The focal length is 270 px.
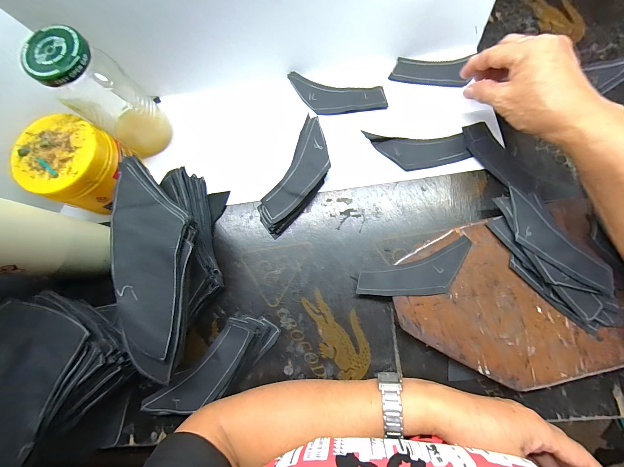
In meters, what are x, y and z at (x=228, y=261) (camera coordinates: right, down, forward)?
(-0.107, 0.036, 0.339)

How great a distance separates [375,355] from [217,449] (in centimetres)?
17.7

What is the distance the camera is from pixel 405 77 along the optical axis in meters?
0.362

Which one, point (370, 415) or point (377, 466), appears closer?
point (377, 466)

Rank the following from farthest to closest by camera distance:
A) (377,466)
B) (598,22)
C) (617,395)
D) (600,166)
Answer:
(598,22) > (617,395) > (600,166) > (377,466)

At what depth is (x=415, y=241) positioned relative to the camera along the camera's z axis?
0.324m

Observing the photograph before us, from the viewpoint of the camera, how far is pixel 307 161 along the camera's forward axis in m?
0.326

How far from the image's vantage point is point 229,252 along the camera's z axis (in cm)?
33.9

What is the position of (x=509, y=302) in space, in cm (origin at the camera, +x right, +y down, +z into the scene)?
(21.1, 7.3, 28.2)

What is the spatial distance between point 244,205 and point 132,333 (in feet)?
0.594

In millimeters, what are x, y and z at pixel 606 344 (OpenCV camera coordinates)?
(296, 112, 267)

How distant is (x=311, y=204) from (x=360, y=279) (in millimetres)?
113

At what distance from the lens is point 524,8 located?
0.366 m

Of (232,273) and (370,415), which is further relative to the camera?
(232,273)

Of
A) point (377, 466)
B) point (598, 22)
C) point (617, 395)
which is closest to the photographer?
point (377, 466)

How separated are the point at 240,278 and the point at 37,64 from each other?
0.273 m

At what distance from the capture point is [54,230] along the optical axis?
36.4 cm

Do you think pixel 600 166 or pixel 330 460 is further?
pixel 600 166

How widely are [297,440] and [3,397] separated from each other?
267mm

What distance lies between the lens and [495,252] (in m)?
0.291

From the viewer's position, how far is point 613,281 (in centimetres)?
26.8

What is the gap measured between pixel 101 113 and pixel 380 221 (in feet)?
1.170

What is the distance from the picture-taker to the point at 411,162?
13.23 inches
